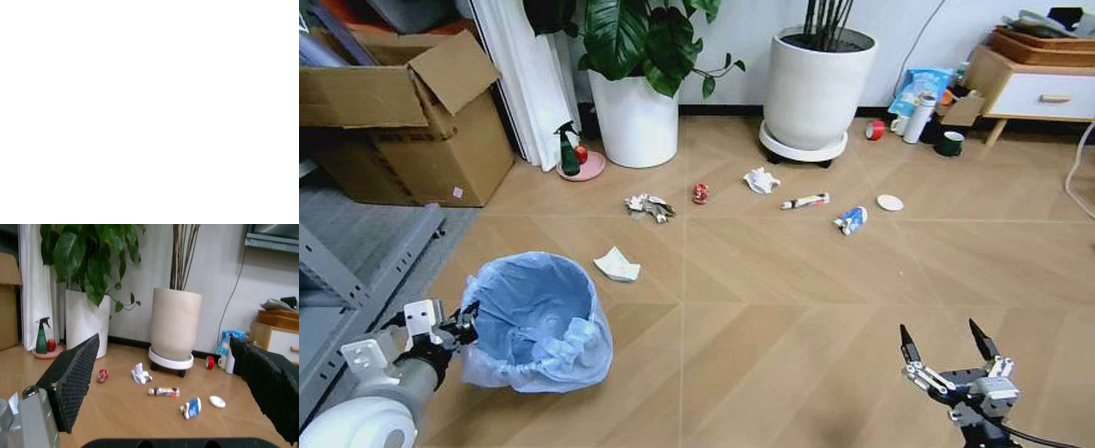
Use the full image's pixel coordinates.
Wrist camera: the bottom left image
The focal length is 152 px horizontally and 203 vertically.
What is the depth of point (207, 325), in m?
1.63
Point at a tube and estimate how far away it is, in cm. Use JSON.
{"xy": [163, 392], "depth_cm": 94.7}
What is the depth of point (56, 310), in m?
1.35
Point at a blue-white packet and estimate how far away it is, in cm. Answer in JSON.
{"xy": [189, 407], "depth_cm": 81.4}
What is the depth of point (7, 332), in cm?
118.7
